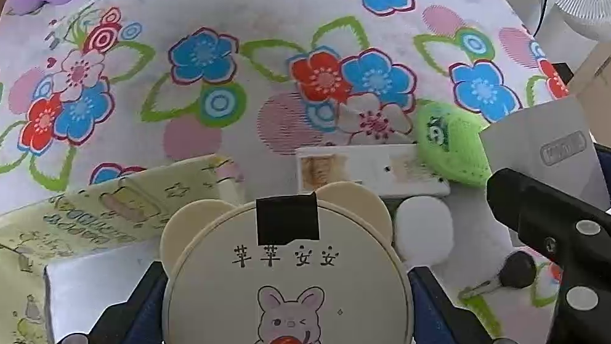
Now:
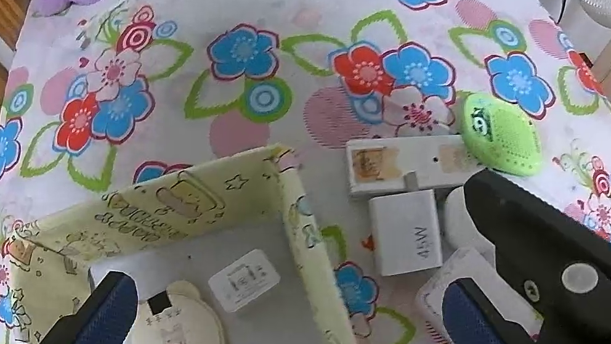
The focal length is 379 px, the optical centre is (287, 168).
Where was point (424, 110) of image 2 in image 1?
[381, 118]
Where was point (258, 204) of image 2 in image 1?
hidden
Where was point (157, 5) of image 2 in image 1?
[125, 6]
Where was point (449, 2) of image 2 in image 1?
[416, 9]
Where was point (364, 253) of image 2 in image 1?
hidden
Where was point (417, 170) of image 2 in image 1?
[364, 179]
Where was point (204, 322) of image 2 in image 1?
hidden
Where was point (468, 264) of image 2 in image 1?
hidden
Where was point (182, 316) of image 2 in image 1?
hidden
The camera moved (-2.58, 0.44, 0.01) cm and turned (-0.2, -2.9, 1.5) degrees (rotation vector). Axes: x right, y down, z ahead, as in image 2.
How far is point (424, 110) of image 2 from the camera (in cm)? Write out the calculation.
Match in image 1: (381, 118)
Lens distortion: too large to triangulate
Estimated depth ~ 32.7 cm
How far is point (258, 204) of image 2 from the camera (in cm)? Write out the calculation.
Match in image 1: hidden, so can't triangulate
Estimated depth ~ 25.9 cm
